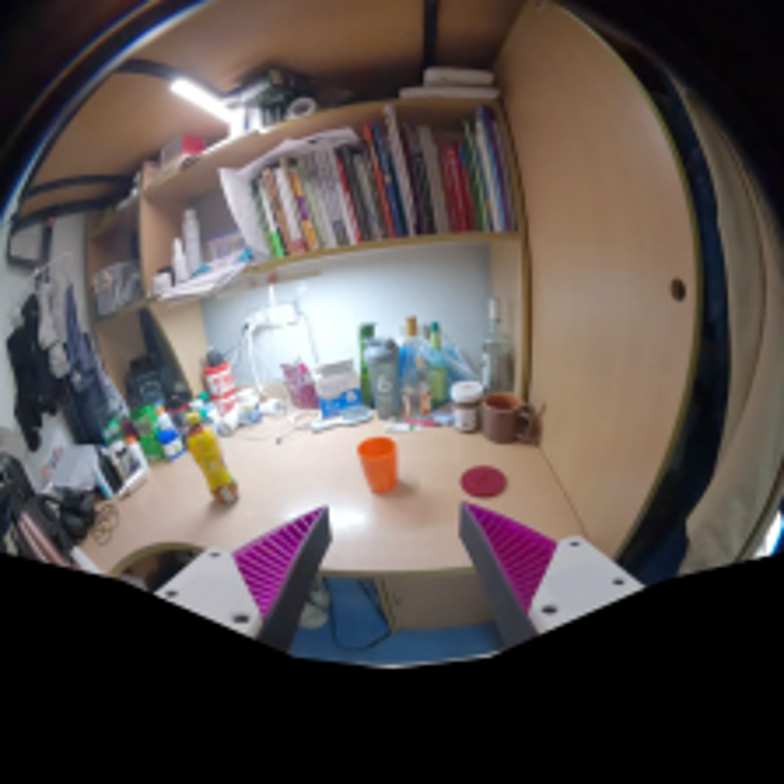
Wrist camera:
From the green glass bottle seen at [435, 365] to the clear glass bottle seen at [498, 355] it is 176 mm.
